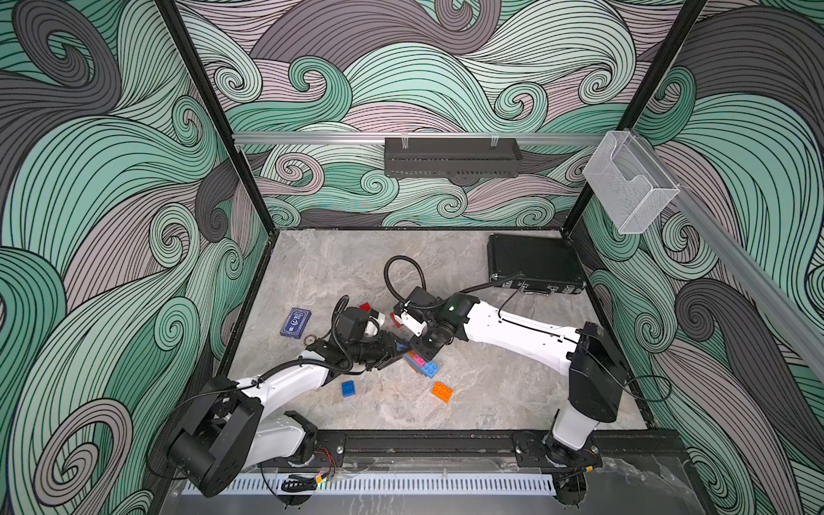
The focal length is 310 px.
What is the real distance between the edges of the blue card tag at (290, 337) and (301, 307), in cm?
9.4
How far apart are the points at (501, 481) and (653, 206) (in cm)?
74.9
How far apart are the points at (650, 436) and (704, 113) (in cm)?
78.3
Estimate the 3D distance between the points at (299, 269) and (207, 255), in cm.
29.3
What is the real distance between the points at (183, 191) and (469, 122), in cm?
81.7
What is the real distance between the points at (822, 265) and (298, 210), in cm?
131.8
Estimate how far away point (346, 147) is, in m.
1.024
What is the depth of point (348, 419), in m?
0.800
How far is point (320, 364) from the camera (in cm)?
59.3
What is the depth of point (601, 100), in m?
0.899
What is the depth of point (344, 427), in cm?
78.8
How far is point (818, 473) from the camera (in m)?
0.518
